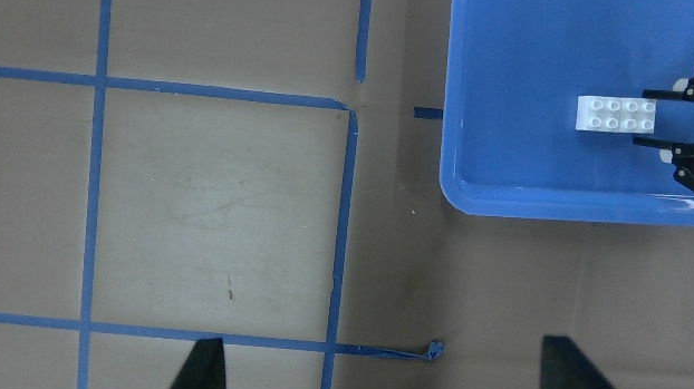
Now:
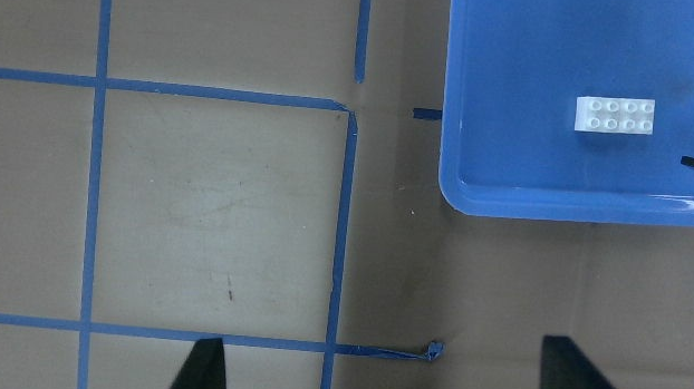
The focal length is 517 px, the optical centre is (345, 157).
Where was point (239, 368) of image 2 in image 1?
[239, 368]
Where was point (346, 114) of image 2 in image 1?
[346, 113]
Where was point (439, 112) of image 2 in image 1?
[440, 111]
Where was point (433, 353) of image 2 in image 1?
[433, 353]
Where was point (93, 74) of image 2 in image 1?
[93, 72]
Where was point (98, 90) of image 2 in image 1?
[98, 89]
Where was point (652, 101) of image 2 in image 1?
[653, 101]
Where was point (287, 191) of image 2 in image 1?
[287, 190]
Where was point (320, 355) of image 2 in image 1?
[321, 354]
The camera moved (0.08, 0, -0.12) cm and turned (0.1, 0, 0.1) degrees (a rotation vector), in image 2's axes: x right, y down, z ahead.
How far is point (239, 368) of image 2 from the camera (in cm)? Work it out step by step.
Match in image 1: (239, 368)
Lens distortion: small
With the camera's turn undone = (239, 368) rotated by (-0.1, 0, -0.1) degrees = (239, 369)
Parallax in y = 369 − 368 = 1 px, too small to triangulate
Estimated depth ≈ 51.3 cm
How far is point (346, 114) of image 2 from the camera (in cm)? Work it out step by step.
Match in image 1: (346, 113)
Lens distortion: small
With the camera's turn undone = (346, 113) rotated by (-0.1, 0, -0.1) degrees = (346, 114)
Parallax in x = 346 − 346 = 0 px, too small to triangulate
Estimated depth ≈ 49.5 cm
